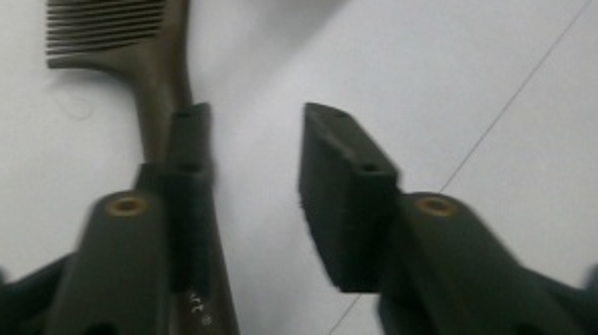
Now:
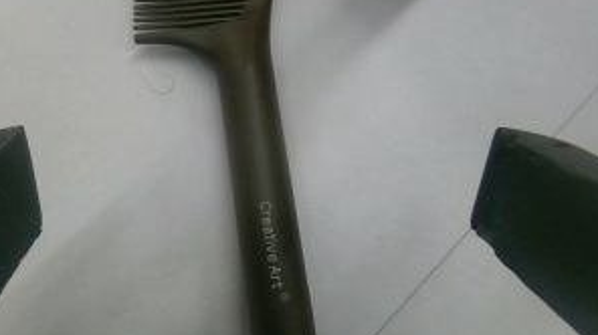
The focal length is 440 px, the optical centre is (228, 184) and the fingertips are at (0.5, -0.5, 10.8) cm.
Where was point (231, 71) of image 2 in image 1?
[147, 92]
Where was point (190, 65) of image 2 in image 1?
[108, 89]
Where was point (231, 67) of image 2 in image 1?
[147, 88]
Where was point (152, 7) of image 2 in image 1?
[65, 31]
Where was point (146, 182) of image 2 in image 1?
[66, 211]
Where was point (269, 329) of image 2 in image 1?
out of view
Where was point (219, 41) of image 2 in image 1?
[134, 63]
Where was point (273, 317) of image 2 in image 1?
out of view
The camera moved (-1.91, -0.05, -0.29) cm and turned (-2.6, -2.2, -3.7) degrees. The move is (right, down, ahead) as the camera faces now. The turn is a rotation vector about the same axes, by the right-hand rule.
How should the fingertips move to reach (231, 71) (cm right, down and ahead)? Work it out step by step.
Match in image 1: (147, 92)
Lens distortion: small
Without the rotation = (147, 92) rotated by (2.6, 2.2, 3.7) degrees = (170, 67)
Disparity in x = 170 − 231 = -61 px
Pixels from centre = 170 − 228 = -58 px
Depth = (focal length × move right − pixels from centre × move ahead) / disparity = (440 × (-1.91) − (-58) × (-0.29)) / (-61) = (-840.4 − 16.82) / (-61) = -857.22 / (-61) = 14.1 cm
Right of the camera = (x − centre x) × depth / focal length = (231 − 228) × 14.1 / 440 = 0.1 cm
Down from the camera = (y − centre y) × depth / focal length = (71 − 184) × 14.1 / 440 = -3.6 cm
Offset = (right, down, depth) − fingertips = (0.1, -3.6, 14.1) − (0.5, -0.5, 10.8) = (-0.4, -3.1, 3.3) cm
Would closing now pinch that exact spot? no
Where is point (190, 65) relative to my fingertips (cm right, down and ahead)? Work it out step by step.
Match in image 1: (108, 89)
Lens distortion: small
Without the rotation = (108, 89) rotated by (2.6, 2.2, 3.7) degrees = (132, 62)
Disparity in x = 132 − 190 = -58 px
Pixels from centre = 132 − 228 = -96 px
Depth = (focal length × move right − pixels from centre × move ahead) / disparity = (440 × (-1.91) − (-96) × (-0.29)) / (-58) = (-840.4 − 27.84) / (-58) = -868.24 / (-58) = 15.0 cm
Right of the camera = (x − centre x) × depth / focal length = (190 − 228) × 15.0 / 440 = -1.3 cm
Down from the camera = (y − centre y) × depth / focal length = (65 − 184) × 15.0 / 440 = -4.1 cm
Offset = (right, down, depth) − fingertips = (-1.3, -4.1, 15.0) − (0.5, -0.5, 10.8) = (-1.8, -3.6, 4.2) cm
Would closing now pinch that exact spot? no
